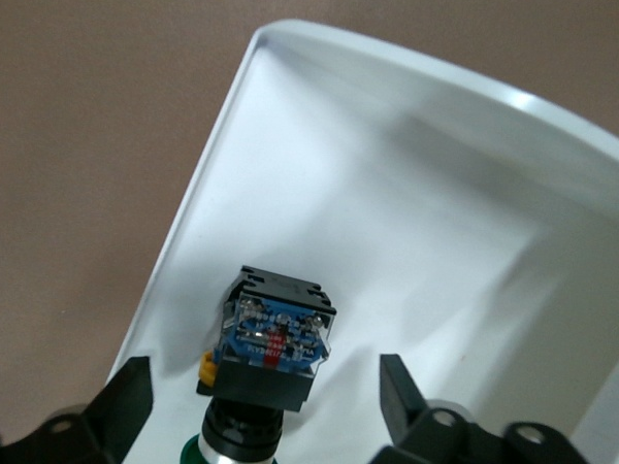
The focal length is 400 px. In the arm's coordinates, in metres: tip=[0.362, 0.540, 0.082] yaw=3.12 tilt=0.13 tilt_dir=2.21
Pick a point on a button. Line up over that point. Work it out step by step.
Button: at (269, 341)
Going straight down, the gripper lands at: (265, 363)
Offset right in the picture ≈ 0.000 m
Offset up in the picture ≈ 0.027 m
Picture right, in the arm's axes = (cos(yaw), sin(yaw)) = (cos(3.12), sin(3.12)) = (-1.000, 0.022)
Picture up, in the arm's axes = (-sin(yaw), cos(yaw)) = (-0.022, -1.000)
Move = offset right * picture right + offset up * picture up = 0.000 * (-1.000, 0.022) + 0.027 * (-0.022, -1.000) = (-0.001, -0.027) m
Target = tip + move = (0.362, 0.540) + (-0.001, -0.027) = (0.361, 0.513) m
Distance to move = sqrt((-0.001)^2 + (-0.027)^2) = 0.027 m
Lined up already (within 0.02 m)? 0.027 >= 0.02, so no
